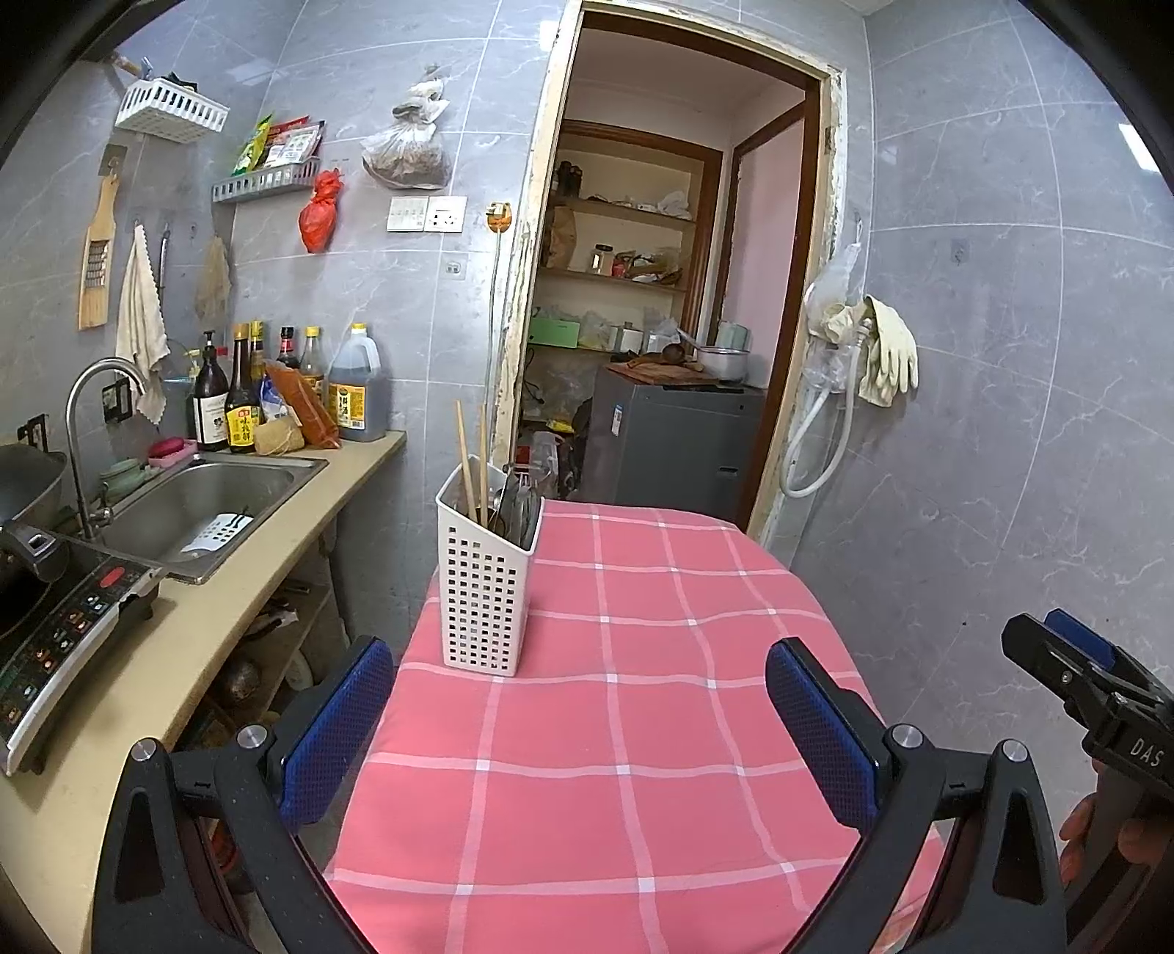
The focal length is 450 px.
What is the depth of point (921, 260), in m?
0.664
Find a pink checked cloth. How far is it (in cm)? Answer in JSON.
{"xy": [625, 793], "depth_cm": 27.6}
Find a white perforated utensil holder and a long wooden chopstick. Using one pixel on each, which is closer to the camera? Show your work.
White perforated utensil holder: pixel (483, 568), depth ≈ 34.3 cm
Long wooden chopstick: pixel (470, 501), depth ≈ 38.8 cm
Compare the depths: 34.3 < 38.8
Answer: white perforated utensil holder
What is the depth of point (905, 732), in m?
0.063
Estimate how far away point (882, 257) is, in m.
0.795
